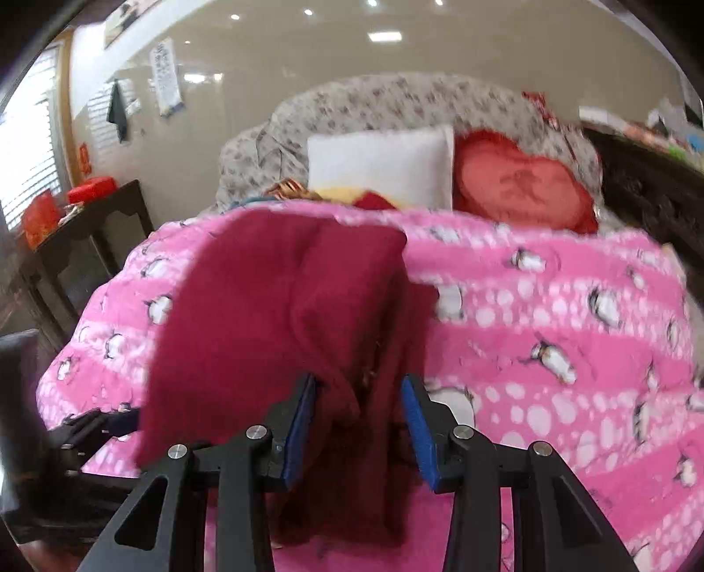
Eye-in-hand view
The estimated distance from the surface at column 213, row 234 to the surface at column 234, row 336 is 25.8 cm.
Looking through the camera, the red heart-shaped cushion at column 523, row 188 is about 51.7 cm away.
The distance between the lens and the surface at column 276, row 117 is 71.1 cm.
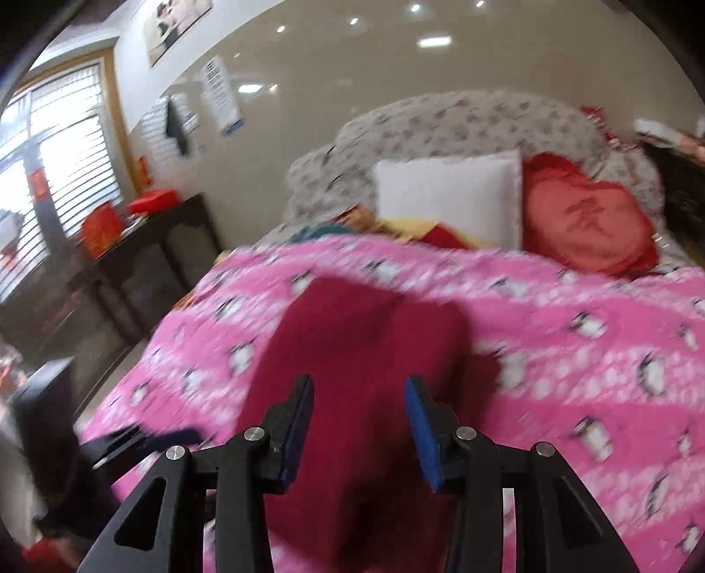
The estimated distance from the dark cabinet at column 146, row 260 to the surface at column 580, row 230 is 275.0 cm.
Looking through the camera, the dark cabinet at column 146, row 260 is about 185.1 cm away.
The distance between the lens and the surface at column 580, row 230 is 44.2 cm.
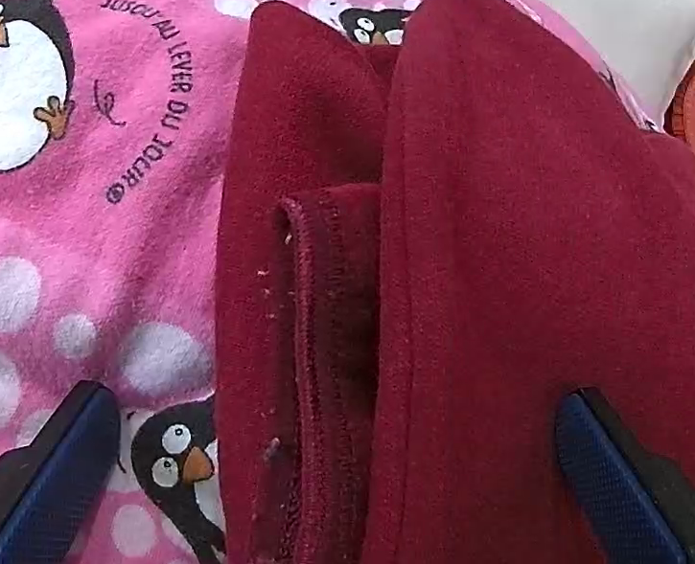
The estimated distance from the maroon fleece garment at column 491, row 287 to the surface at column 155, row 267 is 6.3 cm.
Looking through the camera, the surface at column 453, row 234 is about 10.3 cm away.
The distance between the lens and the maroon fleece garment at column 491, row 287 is 10.7 cm.
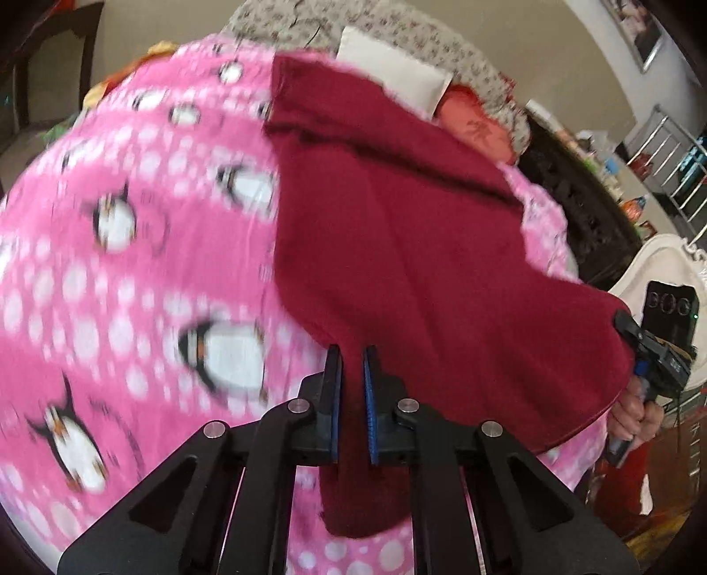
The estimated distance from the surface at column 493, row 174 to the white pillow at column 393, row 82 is 56.5 cm.
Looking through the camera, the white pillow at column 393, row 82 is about 65.7 cm away.
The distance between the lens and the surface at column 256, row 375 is 14.8 cm.
